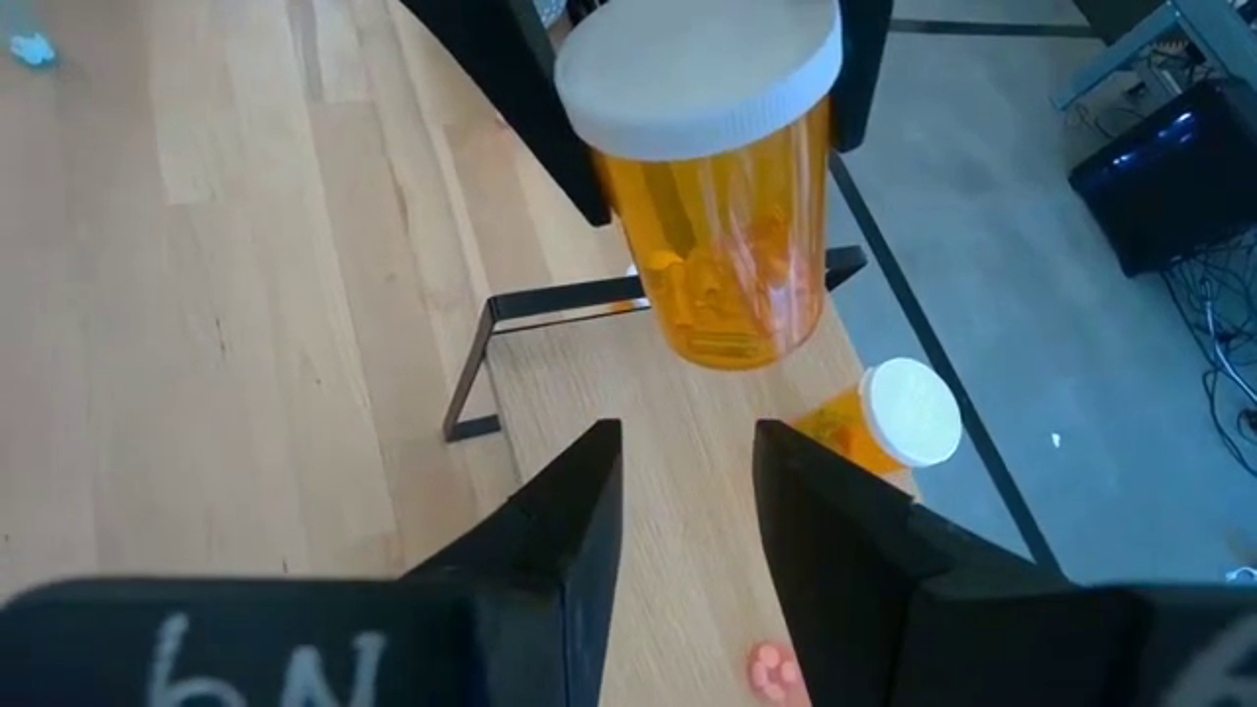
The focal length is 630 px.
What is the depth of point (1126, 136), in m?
2.224
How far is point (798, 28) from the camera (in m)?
0.093
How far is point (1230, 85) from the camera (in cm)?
202.1
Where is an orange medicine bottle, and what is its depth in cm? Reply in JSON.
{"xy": [888, 423], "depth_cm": 25.5}
